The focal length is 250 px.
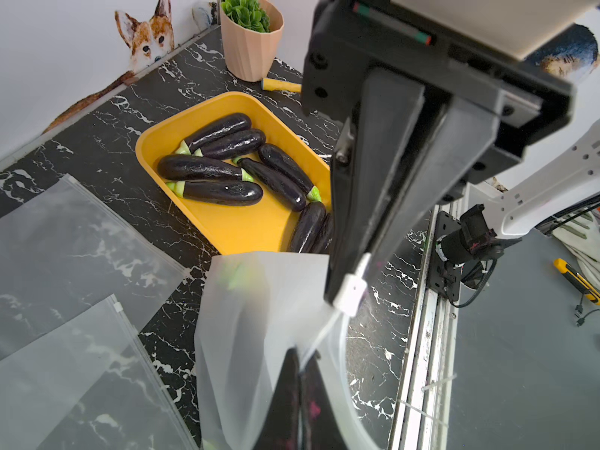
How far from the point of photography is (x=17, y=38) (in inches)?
13.43

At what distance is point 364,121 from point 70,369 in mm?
428

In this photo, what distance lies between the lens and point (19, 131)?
0.396m

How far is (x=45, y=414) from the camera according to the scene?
0.954ft

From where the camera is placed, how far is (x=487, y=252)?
444mm

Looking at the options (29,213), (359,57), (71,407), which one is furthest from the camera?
(29,213)

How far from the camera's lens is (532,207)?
1.190 feet

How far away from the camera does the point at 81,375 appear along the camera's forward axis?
31.3 centimetres

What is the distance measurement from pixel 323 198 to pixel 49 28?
19.32 inches

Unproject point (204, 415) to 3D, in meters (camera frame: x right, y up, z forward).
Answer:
(-0.121, -0.224, 0.322)

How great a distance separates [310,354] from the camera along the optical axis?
0.284 ft

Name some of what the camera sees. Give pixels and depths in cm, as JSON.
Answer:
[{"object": "eggplants", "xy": [218, 191], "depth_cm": 42.4}]

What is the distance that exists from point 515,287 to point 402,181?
2.287 ft

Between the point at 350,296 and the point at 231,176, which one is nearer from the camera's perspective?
the point at 350,296

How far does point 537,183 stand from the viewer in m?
0.355

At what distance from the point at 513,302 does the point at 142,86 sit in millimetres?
906

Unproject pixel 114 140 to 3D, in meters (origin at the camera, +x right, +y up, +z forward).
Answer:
(-0.332, 0.142, 0.447)

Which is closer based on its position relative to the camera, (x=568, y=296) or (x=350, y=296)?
(x=350, y=296)
